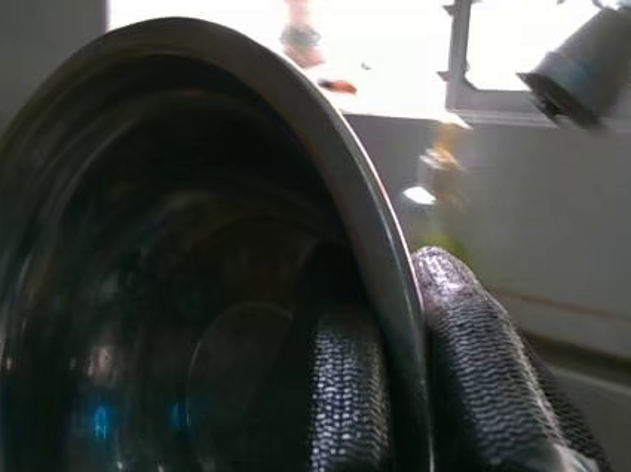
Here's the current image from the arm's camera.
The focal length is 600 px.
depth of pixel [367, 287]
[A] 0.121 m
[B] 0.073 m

[B]

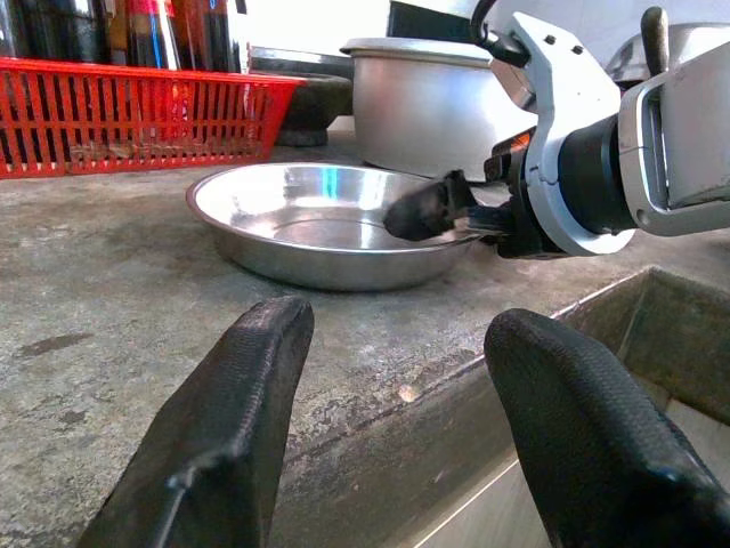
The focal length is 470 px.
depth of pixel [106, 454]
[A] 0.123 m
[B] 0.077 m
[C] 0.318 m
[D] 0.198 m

[A]

